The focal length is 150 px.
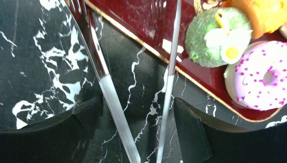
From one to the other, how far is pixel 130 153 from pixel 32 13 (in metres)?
0.173

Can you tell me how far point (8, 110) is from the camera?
0.484ft

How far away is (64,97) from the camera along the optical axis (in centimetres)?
15.1

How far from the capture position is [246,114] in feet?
0.535

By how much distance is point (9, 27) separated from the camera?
132 millimetres

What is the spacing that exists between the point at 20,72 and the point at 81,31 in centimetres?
7.1

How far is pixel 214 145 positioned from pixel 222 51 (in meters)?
0.087

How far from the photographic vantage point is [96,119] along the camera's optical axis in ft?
0.446

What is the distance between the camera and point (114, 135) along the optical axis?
0.545 ft

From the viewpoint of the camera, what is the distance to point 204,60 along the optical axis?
5.43 inches

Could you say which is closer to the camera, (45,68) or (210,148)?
(210,148)

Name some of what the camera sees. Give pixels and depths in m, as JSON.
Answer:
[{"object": "green cake", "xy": [211, 39], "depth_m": 0.119}, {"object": "dark-red tray", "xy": [135, 16], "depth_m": 0.137}, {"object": "pink donut", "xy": [260, 81], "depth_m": 0.131}]

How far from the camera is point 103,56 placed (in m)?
0.146

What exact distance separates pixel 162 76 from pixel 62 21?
110 mm

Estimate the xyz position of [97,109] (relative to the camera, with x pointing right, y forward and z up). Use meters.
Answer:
(-0.044, 0.139, -0.025)

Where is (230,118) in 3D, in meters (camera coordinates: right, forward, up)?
(0.106, 0.177, -0.043)

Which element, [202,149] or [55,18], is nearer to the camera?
[202,149]
